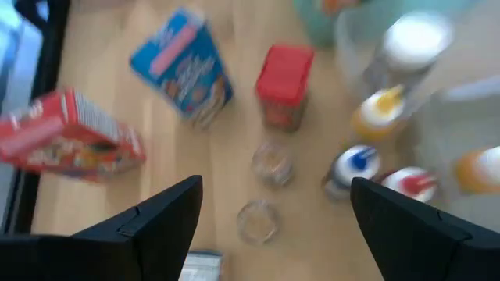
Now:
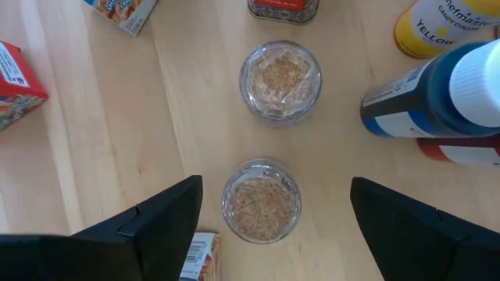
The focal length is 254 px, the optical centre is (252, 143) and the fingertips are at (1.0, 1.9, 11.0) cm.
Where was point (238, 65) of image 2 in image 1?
[253, 152]
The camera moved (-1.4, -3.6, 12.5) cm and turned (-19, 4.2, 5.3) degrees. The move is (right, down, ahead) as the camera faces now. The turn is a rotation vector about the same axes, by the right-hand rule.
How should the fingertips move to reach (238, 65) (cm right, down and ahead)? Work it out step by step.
Same point in image 1: (253, 152)
Lens distortion: small
With the camera's turn undone = (253, 152) rotated by (19, -4.2, -5.3) degrees = (231, 66)
Disparity in x = 231 - 238 = -7 px, too small to triangulate
Depth by eye: about 17.5 cm
Right of the camera = (x - centre x) * depth / focal length = (238 - 252) * 17.5 / 254 = -1.0 cm
Down from the camera = (y - centre y) * depth / focal length = (65 - 143) * 17.5 / 254 = -5.4 cm
From the fingertips = (right, down, depth) - fingertips = (-1.0, -5.4, 17.5) - (1.0, 1.9, 11.0) = (-2.0, -7.3, 6.5) cm
Between the fingers? no
